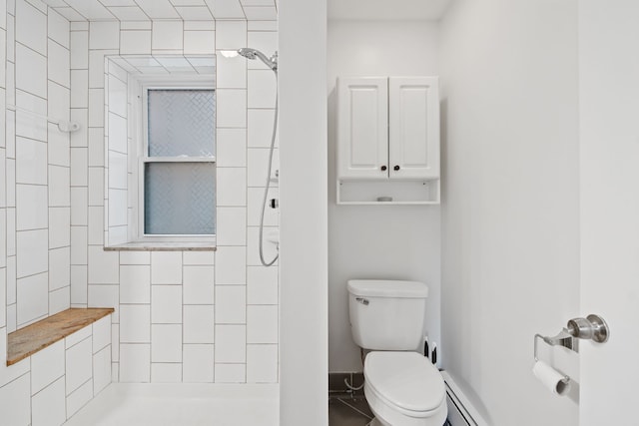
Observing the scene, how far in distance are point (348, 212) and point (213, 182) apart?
0.96m

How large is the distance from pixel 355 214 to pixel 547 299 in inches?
47.9

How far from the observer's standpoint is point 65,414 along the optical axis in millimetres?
1810

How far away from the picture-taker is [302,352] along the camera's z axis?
52.8 inches

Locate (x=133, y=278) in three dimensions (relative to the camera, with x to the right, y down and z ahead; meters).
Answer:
(-1.14, 0.40, 2.18)

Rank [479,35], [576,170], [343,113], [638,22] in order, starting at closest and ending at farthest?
[638,22] < [576,170] < [479,35] < [343,113]

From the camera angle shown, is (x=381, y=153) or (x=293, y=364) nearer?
(x=293, y=364)

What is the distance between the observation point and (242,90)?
2148 millimetres

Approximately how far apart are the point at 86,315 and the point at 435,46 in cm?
268

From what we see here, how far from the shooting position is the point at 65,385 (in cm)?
181

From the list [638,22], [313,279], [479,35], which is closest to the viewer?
[638,22]

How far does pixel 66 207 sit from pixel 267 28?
162 centimetres

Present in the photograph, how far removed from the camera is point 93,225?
85.7 inches

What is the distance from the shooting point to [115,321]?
2.19 metres

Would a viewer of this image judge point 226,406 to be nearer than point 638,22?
No

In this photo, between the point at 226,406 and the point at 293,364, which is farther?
the point at 226,406

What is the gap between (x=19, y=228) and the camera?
1837mm

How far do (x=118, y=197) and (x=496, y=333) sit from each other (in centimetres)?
229

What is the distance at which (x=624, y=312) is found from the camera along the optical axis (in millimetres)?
635

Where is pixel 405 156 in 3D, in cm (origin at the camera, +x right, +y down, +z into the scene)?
(50, -33, 205)

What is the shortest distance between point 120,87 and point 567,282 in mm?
2594

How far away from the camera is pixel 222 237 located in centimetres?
217

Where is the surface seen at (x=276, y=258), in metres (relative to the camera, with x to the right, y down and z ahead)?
(-0.25, 0.26, 2.04)
